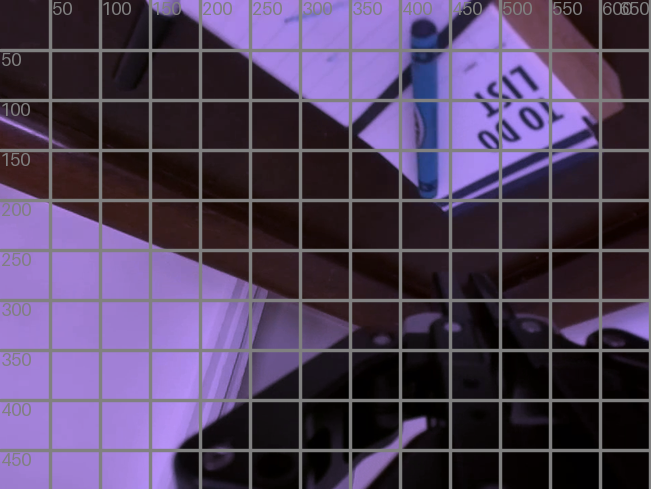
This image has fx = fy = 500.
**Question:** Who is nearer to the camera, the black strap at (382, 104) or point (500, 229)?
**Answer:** the black strap at (382, 104)

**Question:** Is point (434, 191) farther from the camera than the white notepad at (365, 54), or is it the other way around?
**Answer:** point (434, 191)

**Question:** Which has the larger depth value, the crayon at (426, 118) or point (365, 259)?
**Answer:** point (365, 259)

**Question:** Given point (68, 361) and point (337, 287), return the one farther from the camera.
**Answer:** point (68, 361)

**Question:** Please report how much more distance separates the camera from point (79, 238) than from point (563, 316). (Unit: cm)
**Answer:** 106.7 cm

